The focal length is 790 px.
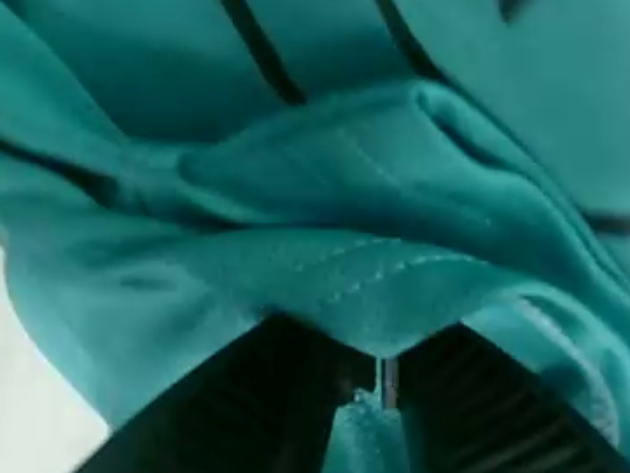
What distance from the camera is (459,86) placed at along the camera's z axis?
0.372 ft

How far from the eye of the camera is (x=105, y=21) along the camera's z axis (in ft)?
0.408

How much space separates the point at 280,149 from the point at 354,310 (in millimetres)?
27

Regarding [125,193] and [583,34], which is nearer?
[583,34]

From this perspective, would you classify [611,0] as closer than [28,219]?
Yes

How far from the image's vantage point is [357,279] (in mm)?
121

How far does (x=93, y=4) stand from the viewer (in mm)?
123

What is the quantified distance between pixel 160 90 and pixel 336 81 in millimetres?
29

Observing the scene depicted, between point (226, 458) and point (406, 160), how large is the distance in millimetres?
49

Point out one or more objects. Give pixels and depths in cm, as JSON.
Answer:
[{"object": "teal shirt", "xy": [366, 211], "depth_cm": 12.3}]

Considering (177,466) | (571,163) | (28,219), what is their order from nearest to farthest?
(177,466)
(571,163)
(28,219)

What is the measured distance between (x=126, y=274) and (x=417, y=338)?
0.049 m

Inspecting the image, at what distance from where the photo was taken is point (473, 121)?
0.113 metres

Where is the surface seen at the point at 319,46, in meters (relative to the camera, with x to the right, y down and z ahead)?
(0.001, -0.028, 0.117)

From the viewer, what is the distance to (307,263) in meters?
0.124

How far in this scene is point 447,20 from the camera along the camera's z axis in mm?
109

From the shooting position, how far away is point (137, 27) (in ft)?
0.405

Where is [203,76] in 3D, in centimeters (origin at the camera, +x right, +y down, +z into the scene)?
(-1.7, -2.5, 12.5)
